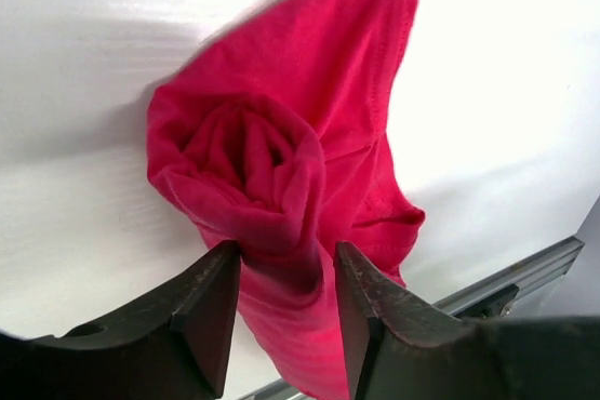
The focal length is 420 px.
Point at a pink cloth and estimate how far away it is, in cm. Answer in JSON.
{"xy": [268, 147], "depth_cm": 15.7}
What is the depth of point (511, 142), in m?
0.360
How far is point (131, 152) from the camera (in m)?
0.170
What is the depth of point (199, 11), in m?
0.156
